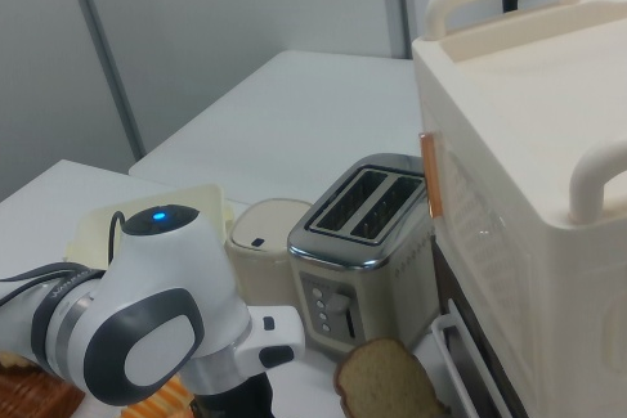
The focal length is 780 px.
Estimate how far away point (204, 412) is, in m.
0.769
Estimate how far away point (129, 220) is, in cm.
69.3
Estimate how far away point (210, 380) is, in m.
0.724
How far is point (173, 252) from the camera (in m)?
0.663
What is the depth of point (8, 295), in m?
0.687
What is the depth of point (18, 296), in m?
0.695
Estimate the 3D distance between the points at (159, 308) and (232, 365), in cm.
11.4
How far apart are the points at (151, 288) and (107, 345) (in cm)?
6.0
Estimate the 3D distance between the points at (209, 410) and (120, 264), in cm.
19.3
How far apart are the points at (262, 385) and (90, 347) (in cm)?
20.6
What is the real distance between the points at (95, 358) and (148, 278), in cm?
7.8
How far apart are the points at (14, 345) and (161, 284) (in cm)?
15.4
